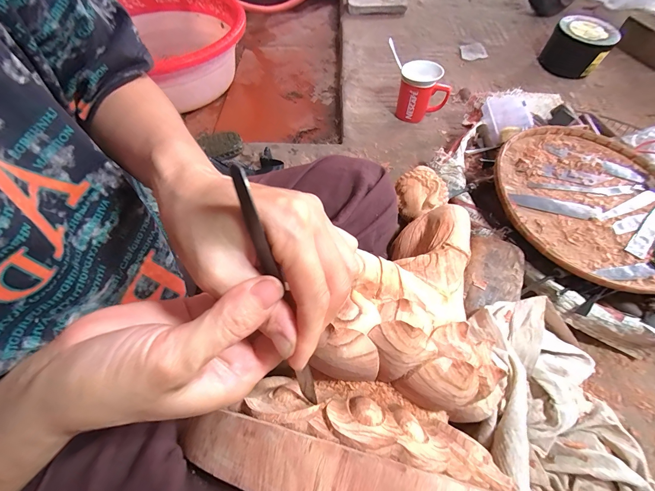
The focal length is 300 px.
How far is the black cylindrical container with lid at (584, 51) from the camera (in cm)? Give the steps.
Edge pixels: (598, 18), (554, 75)
Actual size ≈ 19.9 cm
Size in pixels = √((598 - 554)² + (75 - 18)²) = 72 px
Distance = focal length · actual size / size in pixels = 300 · 19.9 / 72 = 82.9 cm
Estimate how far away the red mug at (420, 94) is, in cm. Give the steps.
Edge pixels: (418, 60), (418, 123)
Actual size ≈ 14.4 cm
Size in pixels = 123 - 60 = 63 px
Distance = focal length · actual size / size in pixels = 300 · 14.4 / 63 = 68.6 cm
